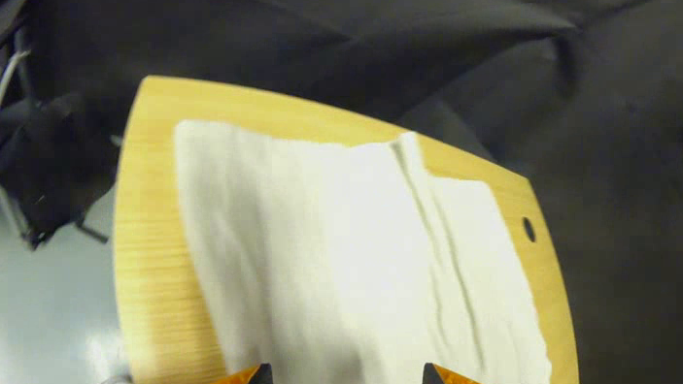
Looking at the spot at pixel (226, 232) and the spot at pixel (234, 353), the camera sits closer to the spot at pixel (234, 353).
Given the spot at pixel (313, 120) and the spot at pixel (388, 38), the farther one from the lens is the spot at pixel (388, 38).
The distance from the spot at pixel (313, 120) to the spot at pixel (234, 353) is 0.248 metres.
The z-distance from the camera to the spot at pixel (236, 139) is 0.240 metres.
